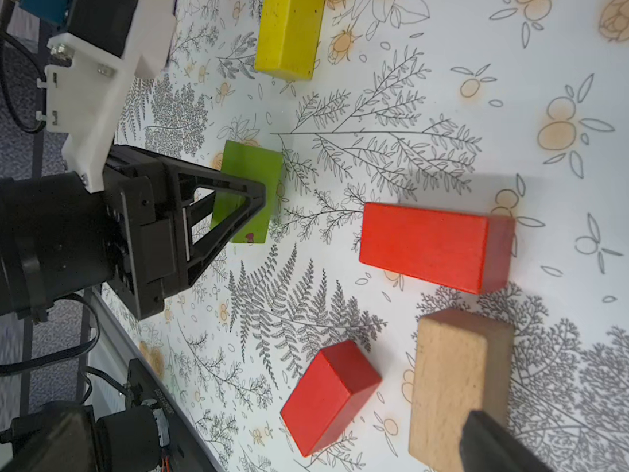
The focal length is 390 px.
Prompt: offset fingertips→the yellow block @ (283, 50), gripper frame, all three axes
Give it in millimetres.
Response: 8mm to the right; 64mm up; 199mm forward

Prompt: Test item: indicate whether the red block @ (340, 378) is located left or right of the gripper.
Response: right

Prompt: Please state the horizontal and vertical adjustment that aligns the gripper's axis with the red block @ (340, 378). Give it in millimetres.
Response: 38mm to the right; 78mm down

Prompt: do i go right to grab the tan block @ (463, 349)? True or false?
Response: true

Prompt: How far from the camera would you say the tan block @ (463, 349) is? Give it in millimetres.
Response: 155mm

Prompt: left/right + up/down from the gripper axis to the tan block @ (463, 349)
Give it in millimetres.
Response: 78mm to the right; 28mm down

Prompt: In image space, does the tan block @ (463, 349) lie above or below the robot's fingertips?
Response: above

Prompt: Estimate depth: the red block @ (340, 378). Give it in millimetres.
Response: 206mm

